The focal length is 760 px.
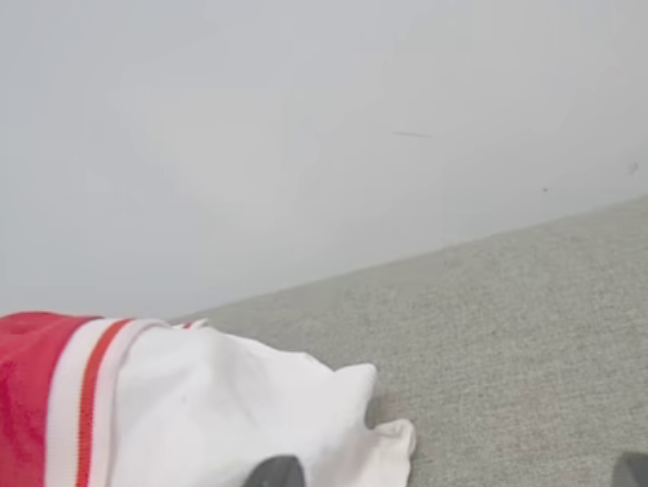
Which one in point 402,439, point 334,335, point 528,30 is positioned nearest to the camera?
point 402,439

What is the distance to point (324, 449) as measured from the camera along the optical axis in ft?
0.71

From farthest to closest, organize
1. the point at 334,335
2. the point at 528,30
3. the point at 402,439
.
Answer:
the point at 528,30, the point at 334,335, the point at 402,439

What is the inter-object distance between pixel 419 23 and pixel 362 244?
159 mm

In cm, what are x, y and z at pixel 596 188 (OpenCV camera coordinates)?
(20.1, -4.2, 55.2)

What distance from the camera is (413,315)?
32.6 centimetres

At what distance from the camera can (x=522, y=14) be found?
1.689 ft

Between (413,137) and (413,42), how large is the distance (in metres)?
0.06

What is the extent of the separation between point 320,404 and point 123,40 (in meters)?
0.37

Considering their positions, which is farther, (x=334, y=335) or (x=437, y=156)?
(x=437, y=156)

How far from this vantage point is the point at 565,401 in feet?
0.78

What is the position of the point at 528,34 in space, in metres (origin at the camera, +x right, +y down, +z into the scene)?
(0.138, -0.140, 0.520)

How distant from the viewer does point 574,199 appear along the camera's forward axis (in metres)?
0.56

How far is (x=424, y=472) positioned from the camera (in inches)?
9.12

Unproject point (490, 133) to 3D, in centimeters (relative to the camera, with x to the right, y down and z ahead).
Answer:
(11.8, -7.8, 54.3)

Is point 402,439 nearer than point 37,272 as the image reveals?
Yes

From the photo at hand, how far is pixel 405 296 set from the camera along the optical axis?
0.34 m

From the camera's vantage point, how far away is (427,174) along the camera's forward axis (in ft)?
1.82

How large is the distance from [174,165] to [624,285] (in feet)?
1.16

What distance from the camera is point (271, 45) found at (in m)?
0.53

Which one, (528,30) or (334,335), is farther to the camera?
(528,30)

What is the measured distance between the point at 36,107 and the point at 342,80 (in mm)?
203

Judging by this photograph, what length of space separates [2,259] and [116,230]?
0.283 feet
